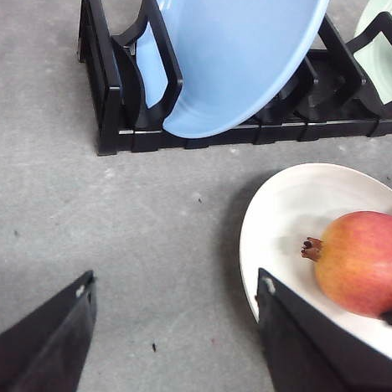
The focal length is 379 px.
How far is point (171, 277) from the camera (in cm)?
28.9
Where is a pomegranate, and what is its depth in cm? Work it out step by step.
Position in the image: (375, 262)
Endpoints: (354, 212), (383, 312)
Size in pixels = √((383 - 354)² + (312 - 212)²) = 104 px
True size ≈ 7.2 cm
Distance = focal length · true size / size in pixels = 379 · 7.2 / 104 = 26.2 cm
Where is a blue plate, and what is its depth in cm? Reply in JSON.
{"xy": [233, 57], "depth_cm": 30.8}
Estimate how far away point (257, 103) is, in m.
0.26
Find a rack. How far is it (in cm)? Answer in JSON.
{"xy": [115, 115], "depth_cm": 28.8}
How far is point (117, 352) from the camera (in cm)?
25.4
